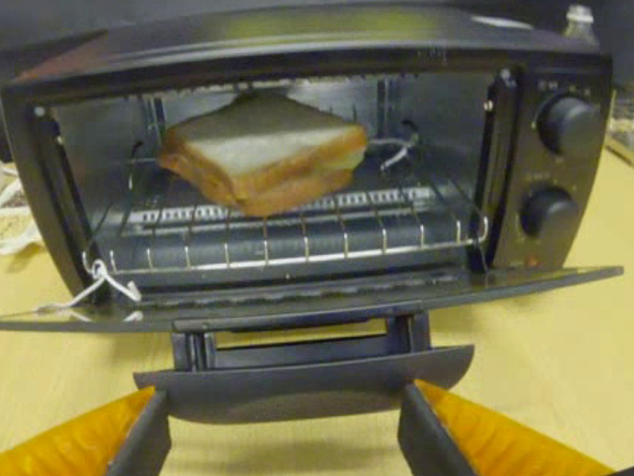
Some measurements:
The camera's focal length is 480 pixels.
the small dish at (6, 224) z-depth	38.6cm
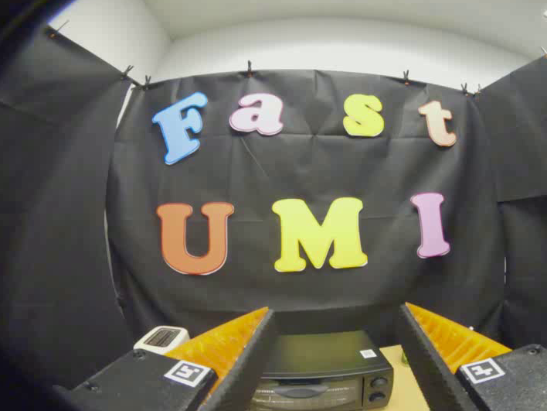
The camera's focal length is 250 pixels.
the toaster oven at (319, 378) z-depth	36.7cm
